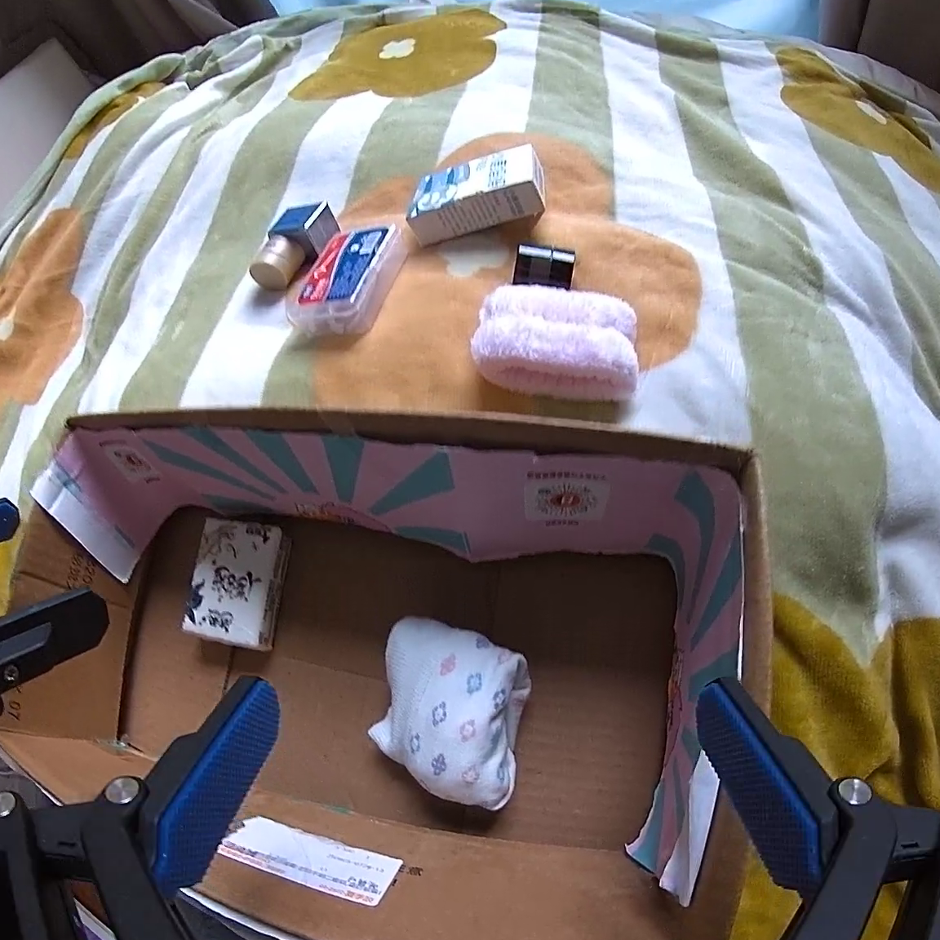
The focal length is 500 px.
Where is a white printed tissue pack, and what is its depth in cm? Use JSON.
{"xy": [235, 582], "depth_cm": 21.9}
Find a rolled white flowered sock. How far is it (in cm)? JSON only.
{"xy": [455, 711], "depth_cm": 18.1}
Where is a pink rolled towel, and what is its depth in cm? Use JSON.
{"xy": [556, 343], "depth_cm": 21.3}
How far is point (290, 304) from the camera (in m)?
0.250
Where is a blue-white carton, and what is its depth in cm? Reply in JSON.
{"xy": [479, 192], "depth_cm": 24.3}
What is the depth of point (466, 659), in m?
0.192
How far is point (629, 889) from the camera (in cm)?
14.3
